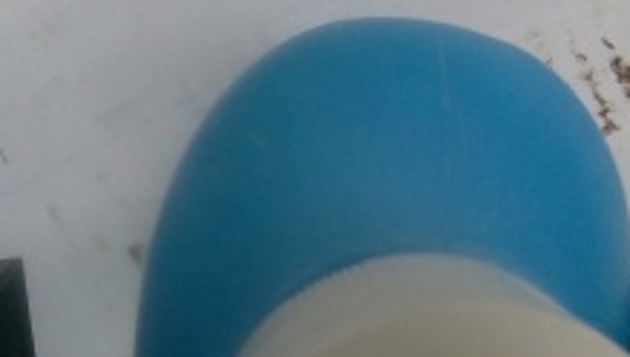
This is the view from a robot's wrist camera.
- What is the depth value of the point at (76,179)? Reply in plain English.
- In camera coordinates, the point at (76,179) has a depth of 21.8 centimetres.
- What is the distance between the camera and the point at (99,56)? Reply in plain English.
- Looking through the camera, the point at (99,56) is about 21.3 centimetres away.
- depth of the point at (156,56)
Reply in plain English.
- The depth of the point at (156,56) is 21.4 centimetres.
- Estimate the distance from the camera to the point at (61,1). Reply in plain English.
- In this image, the depth of the point at (61,1) is roughly 20.9 centimetres.
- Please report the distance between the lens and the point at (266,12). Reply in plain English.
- Looking through the camera, the point at (266,12) is about 21.5 centimetres away.
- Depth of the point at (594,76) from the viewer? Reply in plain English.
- Measured from the camera, the point at (594,76) is 22.5 centimetres away.
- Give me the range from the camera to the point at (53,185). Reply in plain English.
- The camera depth at the point at (53,185) is 21.8 centimetres.
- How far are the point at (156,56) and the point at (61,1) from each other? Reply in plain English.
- The point at (61,1) lies at a distance from the point at (156,56) of about 3.6 centimetres.
